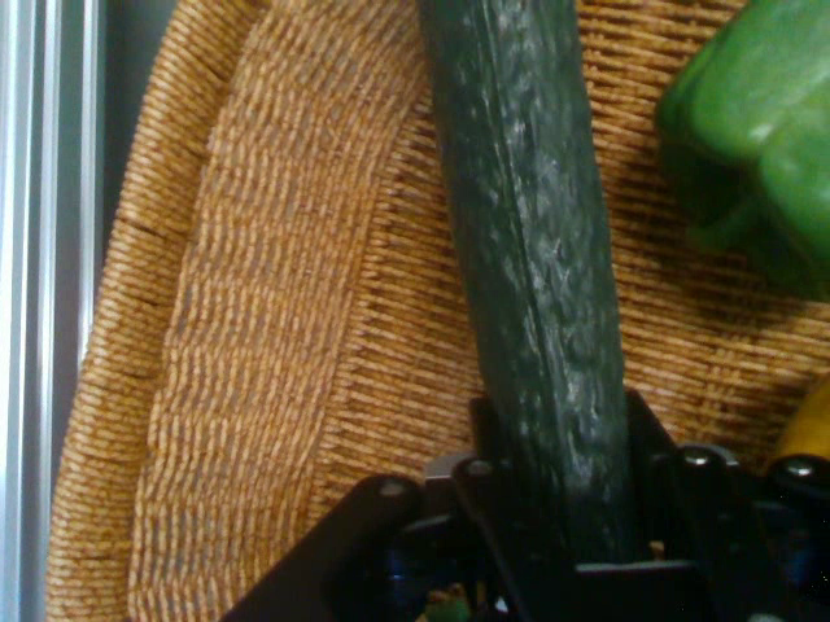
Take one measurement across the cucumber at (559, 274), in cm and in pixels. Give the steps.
Physical span ≈ 2.9 cm
Endpoints: (466, 289), (611, 267)
Apparent span = √((611 − 466)² + (289 − 267)²) = 147 px
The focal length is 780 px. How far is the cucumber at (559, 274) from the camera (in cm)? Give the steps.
Distance from the camera = focal length × physical span ÷ apparent span = 780 × 2.9 ÷ 147 = 15.4 cm
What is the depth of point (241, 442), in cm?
24.9
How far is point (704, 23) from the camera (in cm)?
23.3
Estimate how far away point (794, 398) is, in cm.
21.9
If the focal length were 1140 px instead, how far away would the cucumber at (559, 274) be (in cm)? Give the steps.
Distance from the camera = focal length × physical span ÷ apparent span = 1140 × 2.9 ÷ 147 = 22.5 cm
